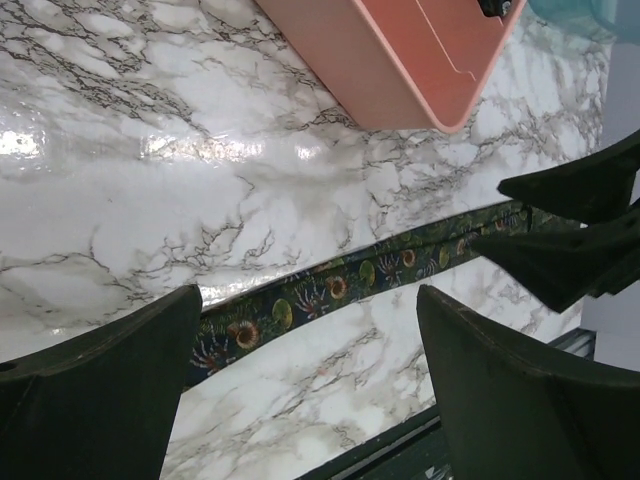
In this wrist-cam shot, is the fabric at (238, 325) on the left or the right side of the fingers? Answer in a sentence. To reach the fabric, the hand has to go left.
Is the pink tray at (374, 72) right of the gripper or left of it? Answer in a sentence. To center on the pink tray, the arm must translate right.
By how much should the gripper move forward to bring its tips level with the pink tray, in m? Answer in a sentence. Along the tool axis, the pink tray sits beyond the tool tip by 0.168 m.
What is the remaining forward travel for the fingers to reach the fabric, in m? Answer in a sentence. Projected onto the approach axis, the distance from the fingertips to the fabric comes to 0.050 m.
